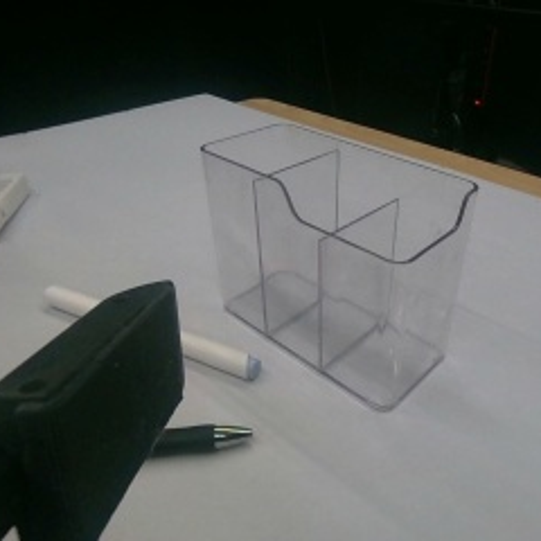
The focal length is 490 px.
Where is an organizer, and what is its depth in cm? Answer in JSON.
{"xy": [341, 294], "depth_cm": 21.6}
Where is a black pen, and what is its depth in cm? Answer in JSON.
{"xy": [201, 438], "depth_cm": 21.0}
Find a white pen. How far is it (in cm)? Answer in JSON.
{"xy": [201, 350], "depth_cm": 25.5}
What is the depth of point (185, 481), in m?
0.203
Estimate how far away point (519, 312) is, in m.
0.308
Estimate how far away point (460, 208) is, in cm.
21.1
